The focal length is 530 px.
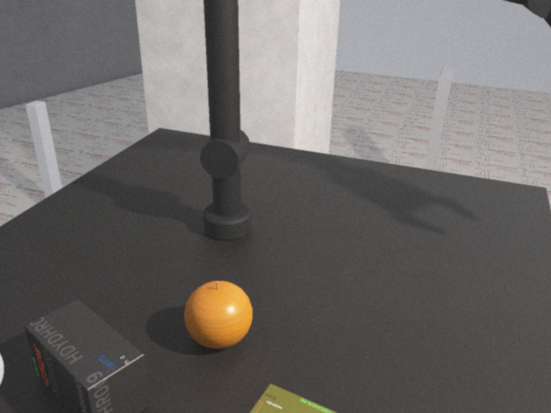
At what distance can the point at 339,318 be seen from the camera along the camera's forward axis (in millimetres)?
665

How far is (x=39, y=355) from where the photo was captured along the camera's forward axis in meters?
0.539

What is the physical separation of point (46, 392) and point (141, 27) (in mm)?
1288

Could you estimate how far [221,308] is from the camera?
22.74 inches

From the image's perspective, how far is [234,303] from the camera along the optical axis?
585 mm

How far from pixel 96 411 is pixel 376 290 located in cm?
38.8

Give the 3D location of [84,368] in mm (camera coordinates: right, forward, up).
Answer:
(-178, 491, -151)

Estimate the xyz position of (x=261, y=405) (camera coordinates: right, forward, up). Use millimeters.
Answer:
(-12, 452, -171)

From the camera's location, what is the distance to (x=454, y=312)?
2.229 feet

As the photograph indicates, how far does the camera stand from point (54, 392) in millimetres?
550

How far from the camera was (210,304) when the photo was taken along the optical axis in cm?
58.0

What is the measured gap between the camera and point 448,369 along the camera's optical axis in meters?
0.592

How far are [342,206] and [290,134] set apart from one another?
70.2cm

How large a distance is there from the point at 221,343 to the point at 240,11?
1126 millimetres

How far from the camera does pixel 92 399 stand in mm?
477

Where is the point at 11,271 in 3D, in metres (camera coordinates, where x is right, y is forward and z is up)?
(-0.370, 0.738, -0.091)

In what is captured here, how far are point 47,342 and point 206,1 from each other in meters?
0.445
